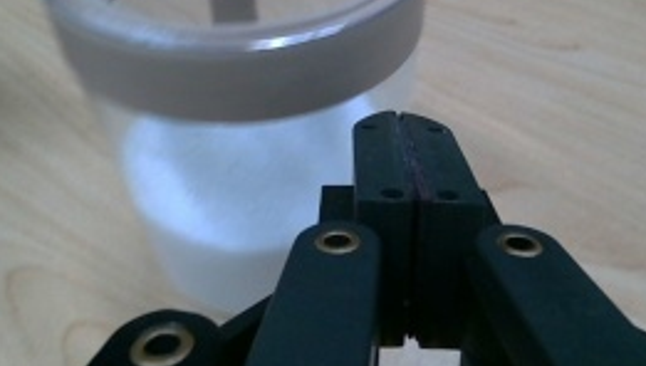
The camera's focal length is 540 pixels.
Query: Which is more close to camera, the surface at (511,364) or the surface at (152,233)? Use a full sentence.
Result: Of the surface at (511,364) and the surface at (152,233), the lower depth value goes to the surface at (511,364).
Query: Which has more distance from the camera: the surface at (407,142) or the surface at (473,55)? Use a full sentence.
Result: When the surface at (473,55) and the surface at (407,142) are compared by camera distance, the farther is the surface at (473,55).
Query: From the camera, how far is the surface at (612,80)? Use a full sentence.
Result: In camera coordinates, the surface at (612,80) has a depth of 0.223 metres.
Query: For my depth test, please say which of the surface at (233,342) and the surface at (159,75) is the farther object. Use a full sentence.
Result: Of the surface at (233,342) and the surface at (159,75), the one sitting further away is the surface at (159,75).
Query: Estimate the real-world distance between the surface at (511,364) and the surface at (233,342). Use a full sentence.
Result: The Euclidean distance from the surface at (511,364) to the surface at (233,342) measures 0.034 metres.
